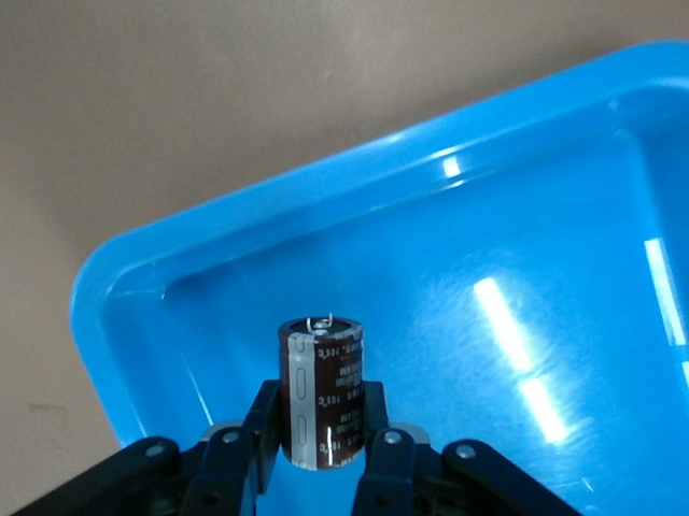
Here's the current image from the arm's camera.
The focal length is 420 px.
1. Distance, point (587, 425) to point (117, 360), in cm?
20.5
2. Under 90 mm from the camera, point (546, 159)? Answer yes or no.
no
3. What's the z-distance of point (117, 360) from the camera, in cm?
16.8
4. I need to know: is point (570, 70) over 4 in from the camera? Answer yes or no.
yes
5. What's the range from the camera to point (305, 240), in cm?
18.1
